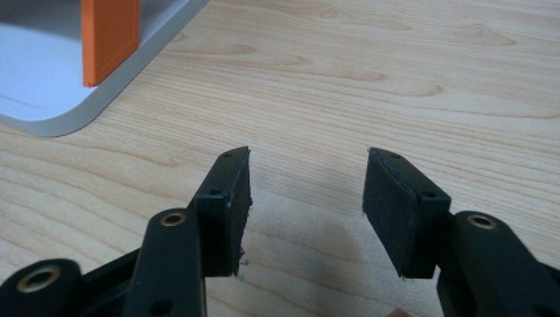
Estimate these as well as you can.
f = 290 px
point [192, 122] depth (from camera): 0.153 meters
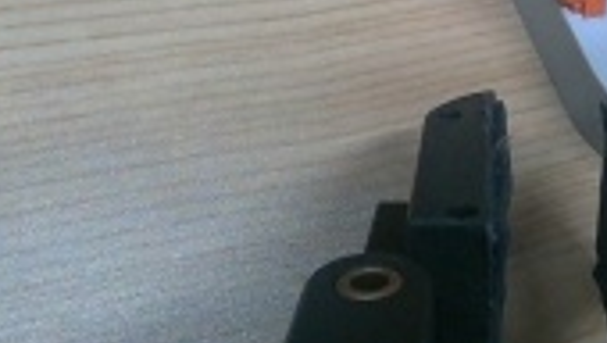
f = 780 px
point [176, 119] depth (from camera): 0.119 meters
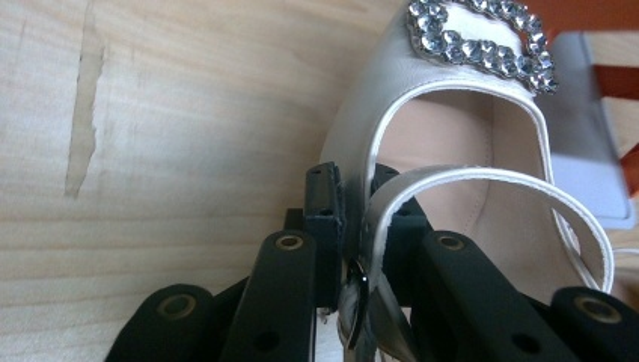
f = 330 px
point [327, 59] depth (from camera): 0.206 meters
